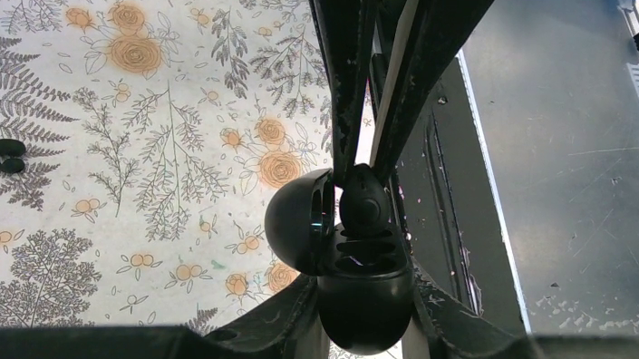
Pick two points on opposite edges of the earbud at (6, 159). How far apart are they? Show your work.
Physical size ≈ 2.6 cm
Opposite edges: (6, 172), (8, 139)
Apparent size = √((8 - 6)² + (172 - 139)²) = 33 px
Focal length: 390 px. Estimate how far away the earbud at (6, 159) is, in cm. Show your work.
Distance from the camera = focal length × physical size / apparent size = 390 × 2.6 / 33 = 30.7 cm
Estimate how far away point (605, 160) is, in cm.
55.2
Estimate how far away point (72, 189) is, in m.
0.313
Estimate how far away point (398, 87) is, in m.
0.100
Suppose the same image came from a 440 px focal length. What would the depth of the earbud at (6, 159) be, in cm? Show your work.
Distance from the camera = focal length × physical size / apparent size = 440 × 2.6 / 33 = 34.7 cm
